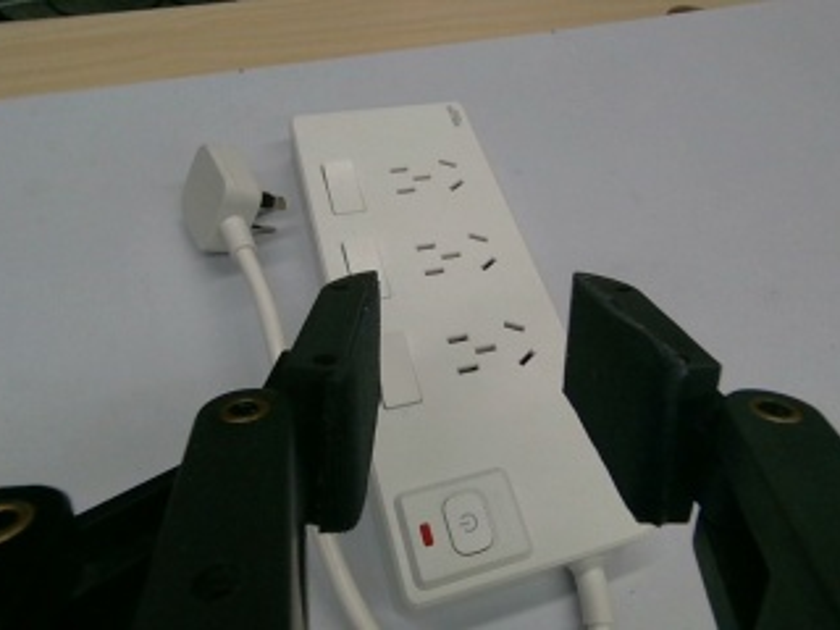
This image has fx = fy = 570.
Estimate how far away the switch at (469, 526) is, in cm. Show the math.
Actual span ≈ 1.8 cm
Endpoints: (460, 495), (477, 553)
Span in pixels = √((477 − 460)² + (553 − 495)²) = 60 px
Distance = focal length × actual span / span in pixels = 570 × 1.8 / 60 = 17.1 cm
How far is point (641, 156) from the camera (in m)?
0.31
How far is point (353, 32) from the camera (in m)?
0.36
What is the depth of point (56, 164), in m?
0.26
